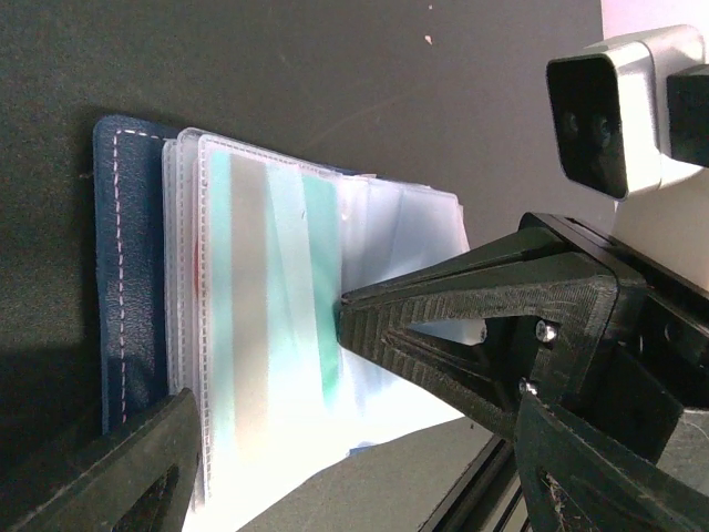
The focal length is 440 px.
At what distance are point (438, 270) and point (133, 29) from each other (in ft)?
0.353

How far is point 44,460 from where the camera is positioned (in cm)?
8.8

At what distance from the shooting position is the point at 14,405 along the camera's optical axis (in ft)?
0.278

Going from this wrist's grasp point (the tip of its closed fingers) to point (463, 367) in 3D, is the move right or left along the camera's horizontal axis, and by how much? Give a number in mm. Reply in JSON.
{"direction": "right", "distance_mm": 36}

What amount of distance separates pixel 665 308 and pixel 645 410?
1.09 inches

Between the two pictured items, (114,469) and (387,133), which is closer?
(114,469)

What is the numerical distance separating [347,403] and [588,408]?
76mm

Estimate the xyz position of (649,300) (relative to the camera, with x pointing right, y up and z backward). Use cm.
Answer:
(8.3, -0.9, -12.1)

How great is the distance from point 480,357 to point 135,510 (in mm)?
113

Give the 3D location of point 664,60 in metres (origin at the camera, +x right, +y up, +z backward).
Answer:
(0.075, 0.051, -0.105)

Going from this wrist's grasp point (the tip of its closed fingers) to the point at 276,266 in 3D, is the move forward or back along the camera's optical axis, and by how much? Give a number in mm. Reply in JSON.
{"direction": "forward", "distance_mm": 23}

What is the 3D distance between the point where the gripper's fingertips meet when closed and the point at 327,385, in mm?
46

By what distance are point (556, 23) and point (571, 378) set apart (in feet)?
1.291

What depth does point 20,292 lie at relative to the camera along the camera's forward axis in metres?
0.086

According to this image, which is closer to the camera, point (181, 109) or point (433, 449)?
point (181, 109)

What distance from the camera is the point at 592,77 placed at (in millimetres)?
119

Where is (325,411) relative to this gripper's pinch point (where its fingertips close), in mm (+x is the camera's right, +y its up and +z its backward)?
(-10, -13, -44)

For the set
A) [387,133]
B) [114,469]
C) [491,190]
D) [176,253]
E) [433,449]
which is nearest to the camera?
[114,469]

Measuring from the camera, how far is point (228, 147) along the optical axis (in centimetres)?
10.4

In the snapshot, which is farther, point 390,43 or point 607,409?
point 390,43

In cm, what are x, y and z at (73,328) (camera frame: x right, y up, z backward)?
(-6.1, -1.3, -9.3)

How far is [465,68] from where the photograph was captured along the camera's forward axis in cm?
24.5

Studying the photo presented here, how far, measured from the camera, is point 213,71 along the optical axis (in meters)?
0.120

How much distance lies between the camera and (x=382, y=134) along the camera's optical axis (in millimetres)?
182

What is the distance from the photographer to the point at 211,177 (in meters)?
0.100

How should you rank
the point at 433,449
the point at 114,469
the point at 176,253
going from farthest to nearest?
the point at 433,449 > the point at 176,253 > the point at 114,469

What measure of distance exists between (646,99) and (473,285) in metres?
0.065
